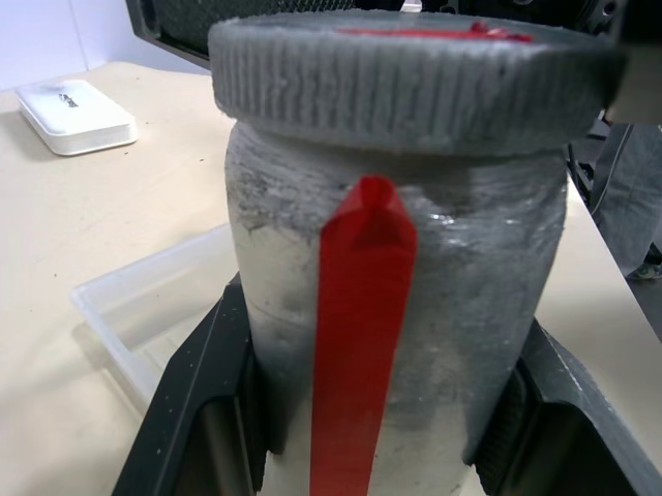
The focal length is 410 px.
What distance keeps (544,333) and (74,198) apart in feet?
1.20

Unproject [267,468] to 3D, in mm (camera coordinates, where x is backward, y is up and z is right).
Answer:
(-74, -40, -12)

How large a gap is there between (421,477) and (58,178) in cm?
40.2

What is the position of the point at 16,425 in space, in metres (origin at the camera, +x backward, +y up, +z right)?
(-0.172, -0.075, -0.135)

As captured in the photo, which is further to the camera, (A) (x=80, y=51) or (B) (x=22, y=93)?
(A) (x=80, y=51)

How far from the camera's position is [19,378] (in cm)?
19.1

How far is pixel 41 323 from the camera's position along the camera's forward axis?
0.22 meters

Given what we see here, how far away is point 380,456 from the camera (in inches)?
2.41

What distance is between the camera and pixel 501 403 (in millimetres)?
63

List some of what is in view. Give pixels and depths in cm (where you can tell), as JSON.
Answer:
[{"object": "clear plastic box", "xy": [146, 310]}, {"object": "jar", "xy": [433, 310], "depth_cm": 5.4}]

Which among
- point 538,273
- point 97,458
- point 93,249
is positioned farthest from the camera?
point 93,249

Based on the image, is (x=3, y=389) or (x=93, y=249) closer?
(x=3, y=389)

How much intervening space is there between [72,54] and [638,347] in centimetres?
77.6

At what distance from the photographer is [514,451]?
0.06 m

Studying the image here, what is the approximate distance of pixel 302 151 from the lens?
54 millimetres

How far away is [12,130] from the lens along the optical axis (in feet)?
1.42

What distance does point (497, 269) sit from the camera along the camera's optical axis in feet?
0.18
